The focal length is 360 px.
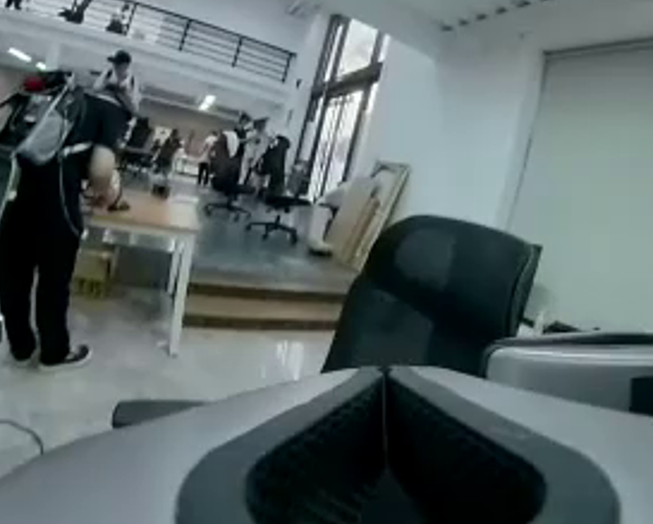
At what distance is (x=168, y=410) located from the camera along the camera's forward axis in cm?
76.0

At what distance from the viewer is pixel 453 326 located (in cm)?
52.6

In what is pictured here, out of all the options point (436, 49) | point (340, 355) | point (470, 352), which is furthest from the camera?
point (436, 49)

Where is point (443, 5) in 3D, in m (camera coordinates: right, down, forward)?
(0.994, -2.246, 2.567)

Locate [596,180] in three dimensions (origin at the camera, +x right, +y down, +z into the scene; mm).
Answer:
(1867, -510, 2044)

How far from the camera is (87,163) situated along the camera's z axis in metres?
1.36

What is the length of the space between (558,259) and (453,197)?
1083mm

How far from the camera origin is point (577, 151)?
2159 mm

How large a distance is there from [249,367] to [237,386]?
0.22 m

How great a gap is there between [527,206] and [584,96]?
973mm

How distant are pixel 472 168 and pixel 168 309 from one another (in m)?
2.66

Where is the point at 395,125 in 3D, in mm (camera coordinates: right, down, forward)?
(773, -1548, 3853)

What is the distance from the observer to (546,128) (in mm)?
2381

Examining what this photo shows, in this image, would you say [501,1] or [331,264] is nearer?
[501,1]

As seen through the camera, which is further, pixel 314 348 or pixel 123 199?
pixel 314 348

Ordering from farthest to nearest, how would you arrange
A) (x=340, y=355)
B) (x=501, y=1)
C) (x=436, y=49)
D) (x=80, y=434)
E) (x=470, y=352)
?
1. (x=436, y=49)
2. (x=501, y=1)
3. (x=80, y=434)
4. (x=340, y=355)
5. (x=470, y=352)

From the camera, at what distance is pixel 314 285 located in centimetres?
323.1

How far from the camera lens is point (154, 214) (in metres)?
2.00

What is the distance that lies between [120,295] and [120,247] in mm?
364

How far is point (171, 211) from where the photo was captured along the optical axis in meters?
2.15

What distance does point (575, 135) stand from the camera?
7.121 ft

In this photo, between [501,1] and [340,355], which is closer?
[340,355]

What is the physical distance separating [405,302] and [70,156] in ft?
4.62
